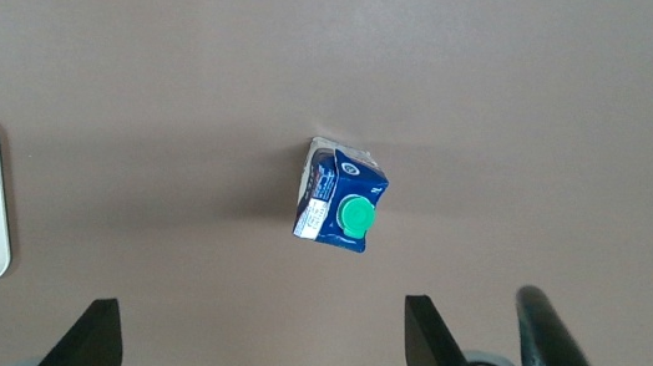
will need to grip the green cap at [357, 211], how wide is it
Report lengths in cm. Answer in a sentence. From the image, the width of the green cap at [357, 211] is estimated at 3.2 cm.
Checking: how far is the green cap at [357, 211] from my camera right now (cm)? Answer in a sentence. The depth of the green cap at [357, 211] is 41.9 cm.
